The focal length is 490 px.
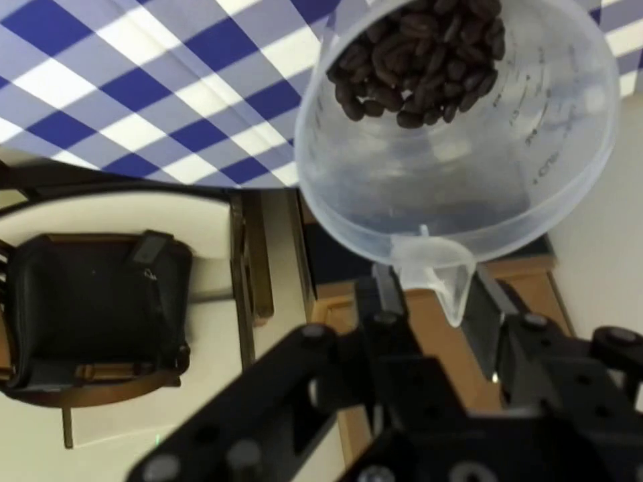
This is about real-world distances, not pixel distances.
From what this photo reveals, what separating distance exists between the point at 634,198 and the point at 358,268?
54.6 cm

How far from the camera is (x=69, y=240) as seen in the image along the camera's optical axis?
0.963 m

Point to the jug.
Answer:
(445,181)

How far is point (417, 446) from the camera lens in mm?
81

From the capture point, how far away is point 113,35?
0.365 meters

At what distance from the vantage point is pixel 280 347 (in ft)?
0.377

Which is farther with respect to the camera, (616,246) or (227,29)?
(616,246)

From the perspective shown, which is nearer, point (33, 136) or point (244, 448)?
point (244, 448)

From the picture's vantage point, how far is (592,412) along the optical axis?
0.089 meters

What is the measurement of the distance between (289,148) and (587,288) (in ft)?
1.490

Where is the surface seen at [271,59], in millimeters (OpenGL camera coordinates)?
(-42, 152, -415)

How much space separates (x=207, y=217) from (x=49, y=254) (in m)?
0.297

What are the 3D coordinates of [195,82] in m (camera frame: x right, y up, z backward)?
(-0.107, 0.135, -0.423)

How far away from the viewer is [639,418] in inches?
3.45

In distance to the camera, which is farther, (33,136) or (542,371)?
(33,136)

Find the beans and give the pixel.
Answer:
(421, 63)

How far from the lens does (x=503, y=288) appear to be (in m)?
0.149

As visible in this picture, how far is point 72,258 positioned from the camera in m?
0.961

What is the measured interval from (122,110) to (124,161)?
0.261 ft
